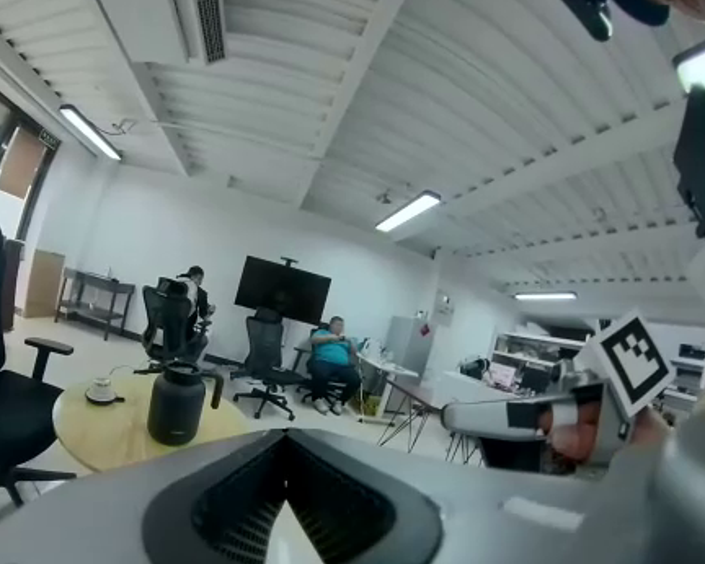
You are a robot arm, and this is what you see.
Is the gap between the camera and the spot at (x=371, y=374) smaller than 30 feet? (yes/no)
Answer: Yes
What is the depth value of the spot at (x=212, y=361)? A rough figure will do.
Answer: 10 feet
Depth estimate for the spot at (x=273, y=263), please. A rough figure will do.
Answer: 11 feet
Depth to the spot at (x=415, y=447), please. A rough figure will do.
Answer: 8 feet
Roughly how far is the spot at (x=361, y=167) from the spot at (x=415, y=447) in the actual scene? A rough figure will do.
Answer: 11 feet
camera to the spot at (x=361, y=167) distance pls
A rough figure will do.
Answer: 10 feet
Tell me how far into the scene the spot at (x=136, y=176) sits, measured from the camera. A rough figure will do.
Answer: 10 feet
